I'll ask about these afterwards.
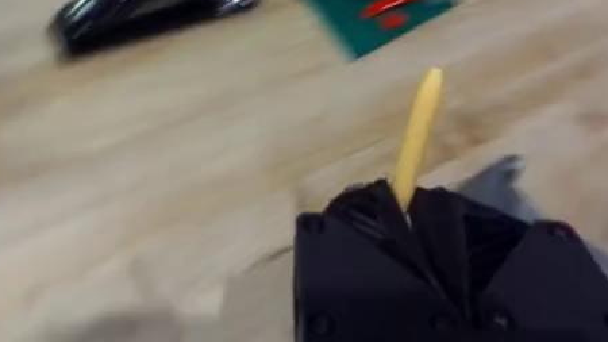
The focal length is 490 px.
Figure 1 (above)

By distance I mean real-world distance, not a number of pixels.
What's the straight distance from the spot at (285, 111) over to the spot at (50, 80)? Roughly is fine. 196mm
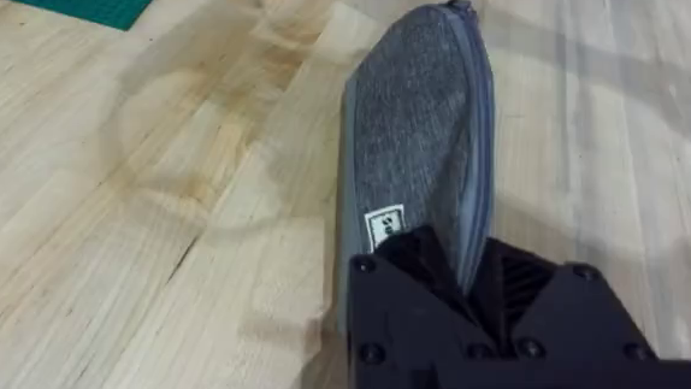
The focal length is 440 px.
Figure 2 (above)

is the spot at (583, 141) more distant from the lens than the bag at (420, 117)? Yes
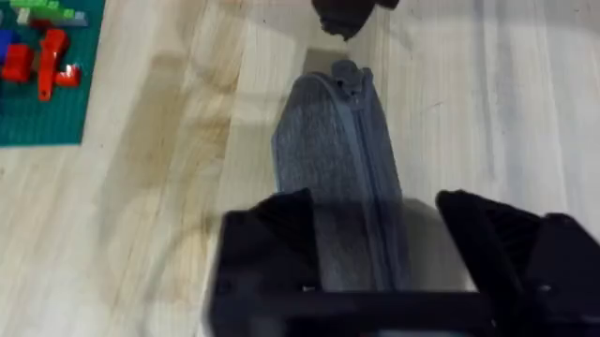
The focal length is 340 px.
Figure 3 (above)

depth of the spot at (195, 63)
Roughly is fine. 322mm
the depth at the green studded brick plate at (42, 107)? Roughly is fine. 309mm
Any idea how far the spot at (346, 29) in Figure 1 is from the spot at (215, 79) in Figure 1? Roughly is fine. 147mm
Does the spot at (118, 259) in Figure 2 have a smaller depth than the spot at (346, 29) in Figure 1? Yes
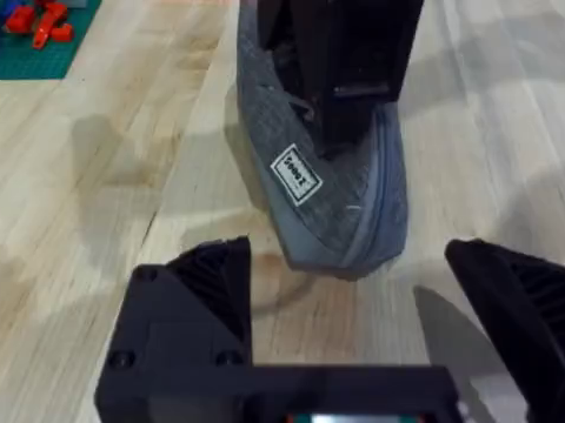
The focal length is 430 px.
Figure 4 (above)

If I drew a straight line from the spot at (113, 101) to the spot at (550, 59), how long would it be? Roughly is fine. 394mm
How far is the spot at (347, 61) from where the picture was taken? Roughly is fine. 163mm
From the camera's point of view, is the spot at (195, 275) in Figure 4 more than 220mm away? No
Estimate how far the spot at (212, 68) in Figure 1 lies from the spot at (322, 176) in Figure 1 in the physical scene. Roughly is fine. 137mm
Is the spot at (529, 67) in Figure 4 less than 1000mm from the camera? Yes
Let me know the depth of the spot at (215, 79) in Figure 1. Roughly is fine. 430mm
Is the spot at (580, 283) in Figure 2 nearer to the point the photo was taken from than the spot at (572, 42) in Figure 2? Yes
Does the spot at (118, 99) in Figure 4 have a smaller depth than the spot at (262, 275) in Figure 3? No
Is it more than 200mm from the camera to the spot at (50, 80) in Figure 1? Yes
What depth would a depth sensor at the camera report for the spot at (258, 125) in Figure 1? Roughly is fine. 425mm
